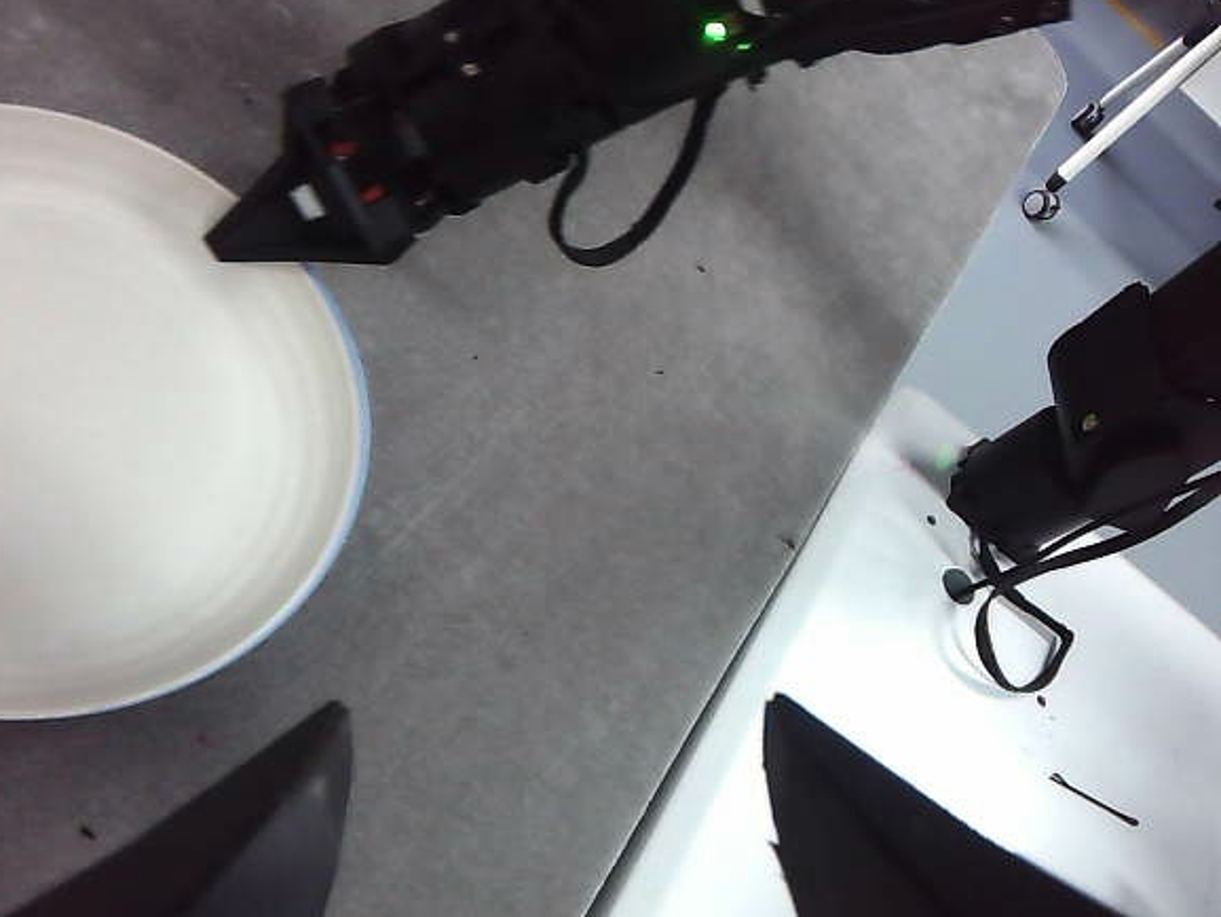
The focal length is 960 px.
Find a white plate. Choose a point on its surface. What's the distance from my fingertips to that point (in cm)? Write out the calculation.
Where the fingertips would meet: pixel (568, 726), depth ≈ 12.3 cm
White plate: pixel (60, 408), depth ≈ 32.0 cm
Ahead = object depth - fingertip depth = 32.0 - 12.3 = 19.7 cm
Right of the fingertips ≈ -16.7 cm
Down from the fingertips ≈ -5.8 cm
Distance = √(ahead² + right² + down²) = √(19.7² + (-16.7)² + (-5.8)²) = 26.5 cm
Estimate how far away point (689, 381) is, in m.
0.485
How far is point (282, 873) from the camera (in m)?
0.097
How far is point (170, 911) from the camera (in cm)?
7.6
